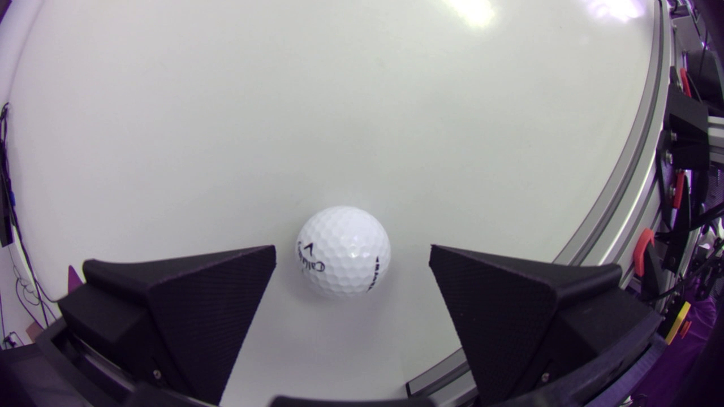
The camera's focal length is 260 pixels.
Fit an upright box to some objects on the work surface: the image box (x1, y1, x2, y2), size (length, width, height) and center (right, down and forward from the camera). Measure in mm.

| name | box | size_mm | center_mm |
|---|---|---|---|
| white golf ball | [295, 206, 391, 298] | [37, 33, 42] | [-8, 17, 116] |

